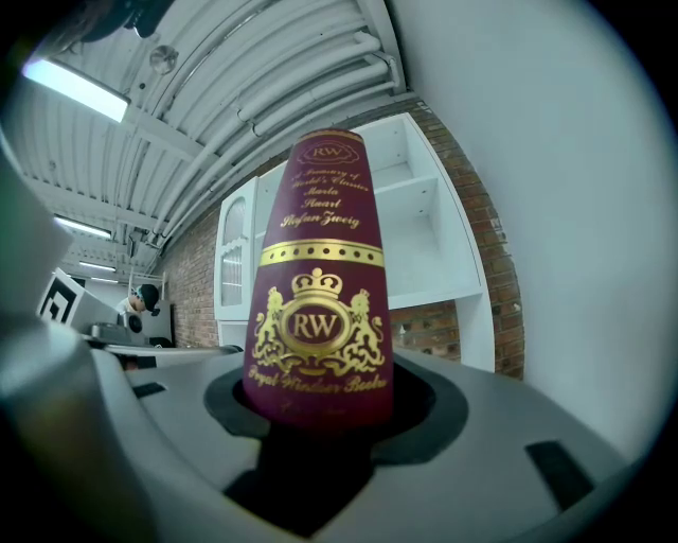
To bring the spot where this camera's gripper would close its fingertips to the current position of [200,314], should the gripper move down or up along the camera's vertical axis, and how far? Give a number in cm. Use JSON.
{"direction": "down", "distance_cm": 41.1}

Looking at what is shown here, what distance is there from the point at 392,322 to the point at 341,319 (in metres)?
0.660

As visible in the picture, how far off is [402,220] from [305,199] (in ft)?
2.018

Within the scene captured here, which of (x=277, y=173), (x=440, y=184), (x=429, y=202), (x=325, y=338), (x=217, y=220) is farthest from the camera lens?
(x=217, y=220)

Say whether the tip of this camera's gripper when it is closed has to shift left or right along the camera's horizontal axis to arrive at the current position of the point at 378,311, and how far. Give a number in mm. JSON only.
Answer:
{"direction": "right", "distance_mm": 23}

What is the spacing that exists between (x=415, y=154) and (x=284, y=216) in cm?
65.1

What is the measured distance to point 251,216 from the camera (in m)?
0.612

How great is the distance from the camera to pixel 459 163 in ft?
1.984

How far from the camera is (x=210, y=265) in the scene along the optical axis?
131.0cm

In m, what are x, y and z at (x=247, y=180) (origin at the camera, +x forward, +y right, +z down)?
(1.290, -0.870, -0.837)

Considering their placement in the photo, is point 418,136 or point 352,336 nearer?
point 352,336

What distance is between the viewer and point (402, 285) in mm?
589

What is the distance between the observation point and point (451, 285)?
1.538 ft

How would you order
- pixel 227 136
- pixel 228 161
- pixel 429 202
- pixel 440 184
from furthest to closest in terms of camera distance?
pixel 228 161
pixel 227 136
pixel 429 202
pixel 440 184

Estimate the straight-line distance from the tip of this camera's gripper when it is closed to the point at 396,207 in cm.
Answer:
52.3

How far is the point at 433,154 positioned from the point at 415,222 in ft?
0.884

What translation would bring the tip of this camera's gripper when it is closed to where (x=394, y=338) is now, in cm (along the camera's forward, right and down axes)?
(51.9, 24.2, 24.3)

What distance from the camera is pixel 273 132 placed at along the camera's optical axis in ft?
3.216

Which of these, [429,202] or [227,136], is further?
[227,136]

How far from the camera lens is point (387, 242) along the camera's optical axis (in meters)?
0.632

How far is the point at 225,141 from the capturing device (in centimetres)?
99.0

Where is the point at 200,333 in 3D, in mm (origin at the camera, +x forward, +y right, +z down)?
(1270, -1412, 661)

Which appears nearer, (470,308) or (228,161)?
(470,308)

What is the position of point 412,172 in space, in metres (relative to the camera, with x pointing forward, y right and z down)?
(0.614, 0.328, -0.430)

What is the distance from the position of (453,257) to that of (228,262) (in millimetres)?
872

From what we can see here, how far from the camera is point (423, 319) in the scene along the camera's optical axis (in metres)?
0.594

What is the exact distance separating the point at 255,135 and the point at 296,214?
4.667 feet
